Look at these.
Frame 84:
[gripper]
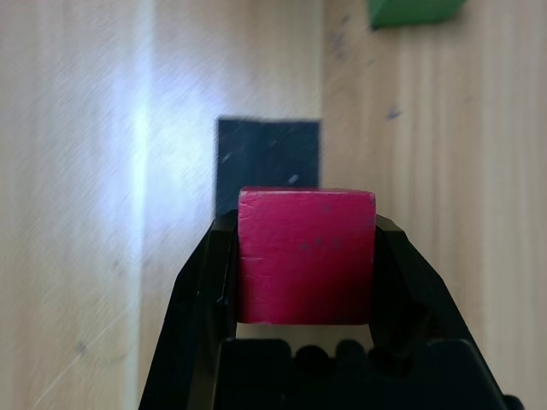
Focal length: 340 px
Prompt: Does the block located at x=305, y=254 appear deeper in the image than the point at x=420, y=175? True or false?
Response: False.

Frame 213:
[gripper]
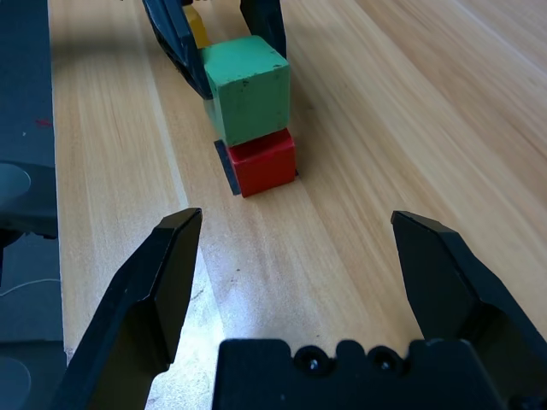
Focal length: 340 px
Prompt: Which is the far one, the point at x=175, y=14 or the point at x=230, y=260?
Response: point at x=230, y=260

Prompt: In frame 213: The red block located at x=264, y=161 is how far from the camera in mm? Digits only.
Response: 213

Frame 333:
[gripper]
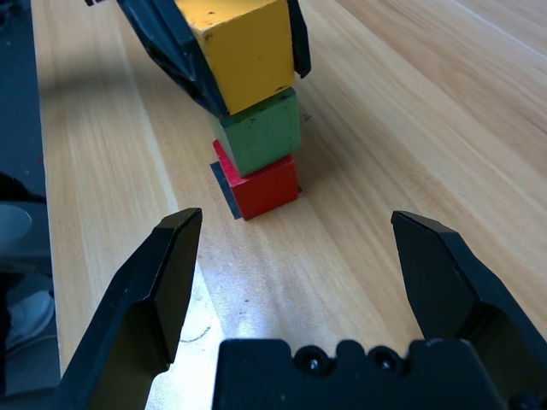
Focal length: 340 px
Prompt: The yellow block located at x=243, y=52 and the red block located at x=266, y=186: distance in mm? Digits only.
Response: 83

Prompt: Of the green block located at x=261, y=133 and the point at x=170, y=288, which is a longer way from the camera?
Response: green block located at x=261, y=133

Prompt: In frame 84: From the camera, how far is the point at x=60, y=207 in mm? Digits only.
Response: 148

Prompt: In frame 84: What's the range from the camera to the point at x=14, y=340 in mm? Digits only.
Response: 144

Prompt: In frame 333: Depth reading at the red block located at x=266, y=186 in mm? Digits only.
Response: 203

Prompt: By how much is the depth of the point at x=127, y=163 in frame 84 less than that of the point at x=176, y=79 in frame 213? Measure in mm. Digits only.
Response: 152

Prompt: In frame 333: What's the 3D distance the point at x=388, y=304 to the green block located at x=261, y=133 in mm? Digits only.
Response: 113

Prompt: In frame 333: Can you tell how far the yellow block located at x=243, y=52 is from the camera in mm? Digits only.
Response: 139

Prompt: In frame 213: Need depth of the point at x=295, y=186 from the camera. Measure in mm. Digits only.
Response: 239

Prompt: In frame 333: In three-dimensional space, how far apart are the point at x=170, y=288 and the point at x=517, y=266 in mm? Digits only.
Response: 182

